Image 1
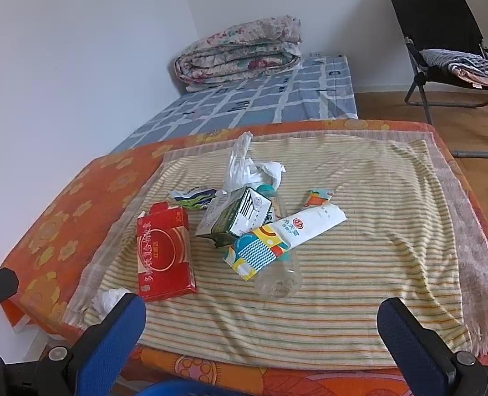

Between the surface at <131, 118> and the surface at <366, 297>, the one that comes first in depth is the surface at <366, 297>.
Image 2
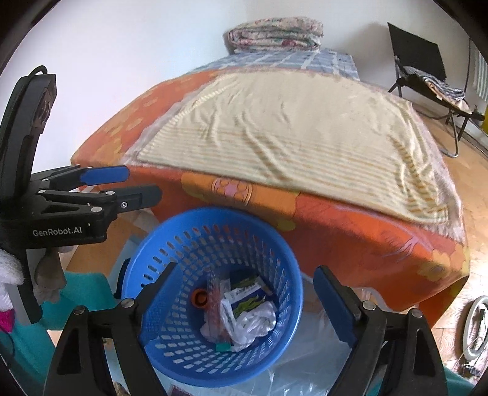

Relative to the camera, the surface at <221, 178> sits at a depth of 24.7 cm.
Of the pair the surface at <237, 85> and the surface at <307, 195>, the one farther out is the surface at <237, 85>.
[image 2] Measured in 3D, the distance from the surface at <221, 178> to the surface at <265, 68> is 53.1 cm.
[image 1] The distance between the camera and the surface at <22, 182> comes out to 74.8 cm.
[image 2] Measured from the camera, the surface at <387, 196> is 19.2 cm away.
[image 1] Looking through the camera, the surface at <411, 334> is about 7.0 cm away.
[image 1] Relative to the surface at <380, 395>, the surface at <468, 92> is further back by 119.9 cm.
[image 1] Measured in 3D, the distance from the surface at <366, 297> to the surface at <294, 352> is 10.3 cm.
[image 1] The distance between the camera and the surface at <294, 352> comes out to 25.9 cm.
